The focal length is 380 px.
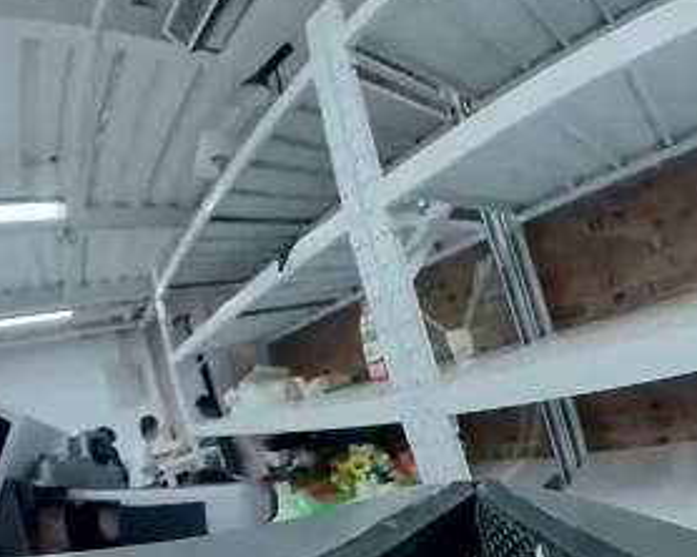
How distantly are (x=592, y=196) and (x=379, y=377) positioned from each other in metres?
0.83

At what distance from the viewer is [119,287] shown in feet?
17.02

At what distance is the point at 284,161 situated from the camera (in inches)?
53.38

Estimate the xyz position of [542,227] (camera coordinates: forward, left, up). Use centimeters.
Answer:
(112.4, -62.5, 17.9)

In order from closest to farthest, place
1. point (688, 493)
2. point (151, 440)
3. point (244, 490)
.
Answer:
point (244, 490) → point (688, 493) → point (151, 440)

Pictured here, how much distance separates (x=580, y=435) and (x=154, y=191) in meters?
3.58

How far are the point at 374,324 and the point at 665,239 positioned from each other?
85.1 cm

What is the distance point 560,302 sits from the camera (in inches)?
42.91

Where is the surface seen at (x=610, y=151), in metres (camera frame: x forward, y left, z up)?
(0.769, -0.629, 0.334)

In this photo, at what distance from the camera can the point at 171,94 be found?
228.5cm

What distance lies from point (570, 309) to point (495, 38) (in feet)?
2.83

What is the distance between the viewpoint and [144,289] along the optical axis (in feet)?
17.66

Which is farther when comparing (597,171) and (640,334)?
(597,171)

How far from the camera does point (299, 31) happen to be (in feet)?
5.32

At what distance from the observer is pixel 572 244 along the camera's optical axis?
104.6 cm

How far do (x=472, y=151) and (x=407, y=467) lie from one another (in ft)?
3.12

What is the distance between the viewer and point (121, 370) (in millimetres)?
6182

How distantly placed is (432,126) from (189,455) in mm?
3313

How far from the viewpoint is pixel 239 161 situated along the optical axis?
1.28m

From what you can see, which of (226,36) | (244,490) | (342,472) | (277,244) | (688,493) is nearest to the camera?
(244,490)

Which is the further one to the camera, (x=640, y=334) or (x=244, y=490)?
(x=640, y=334)

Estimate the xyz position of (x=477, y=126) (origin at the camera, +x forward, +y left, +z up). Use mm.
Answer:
(571, -198, 251)

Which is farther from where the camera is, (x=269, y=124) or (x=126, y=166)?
(x=126, y=166)
